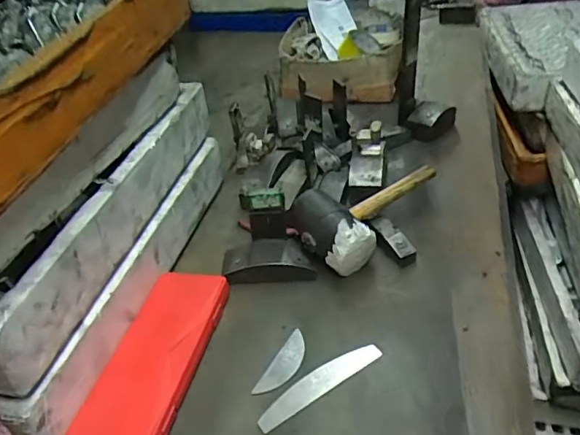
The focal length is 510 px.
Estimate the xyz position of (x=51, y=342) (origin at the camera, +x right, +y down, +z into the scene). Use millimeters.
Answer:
(-235, 123, 495)

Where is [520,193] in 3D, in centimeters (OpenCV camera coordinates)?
(61.8, -6.4, 140.3)

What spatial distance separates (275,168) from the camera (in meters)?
0.865

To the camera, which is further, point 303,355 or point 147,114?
point 147,114

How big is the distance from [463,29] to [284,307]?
1218 millimetres

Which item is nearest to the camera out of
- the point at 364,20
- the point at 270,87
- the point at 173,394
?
the point at 173,394

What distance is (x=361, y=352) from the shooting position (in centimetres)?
59.3

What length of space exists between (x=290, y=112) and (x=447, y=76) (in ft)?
1.379

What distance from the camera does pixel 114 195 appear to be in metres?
0.576

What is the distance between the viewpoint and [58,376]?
0.506 meters

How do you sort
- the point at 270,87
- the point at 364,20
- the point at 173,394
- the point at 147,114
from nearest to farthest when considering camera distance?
the point at 173,394, the point at 147,114, the point at 270,87, the point at 364,20

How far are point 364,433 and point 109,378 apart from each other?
28.0 cm

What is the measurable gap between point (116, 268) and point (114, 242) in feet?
0.110

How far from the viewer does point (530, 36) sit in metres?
1.481

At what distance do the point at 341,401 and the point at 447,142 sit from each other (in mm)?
597

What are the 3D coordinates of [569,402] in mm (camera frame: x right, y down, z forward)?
(570, 378, 1072)

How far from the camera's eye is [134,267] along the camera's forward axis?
636mm

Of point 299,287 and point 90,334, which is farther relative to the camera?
point 299,287

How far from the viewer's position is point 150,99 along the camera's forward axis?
680 millimetres

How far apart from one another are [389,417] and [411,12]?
0.684 metres

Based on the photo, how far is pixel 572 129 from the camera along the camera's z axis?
1.058 m

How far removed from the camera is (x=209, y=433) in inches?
21.10
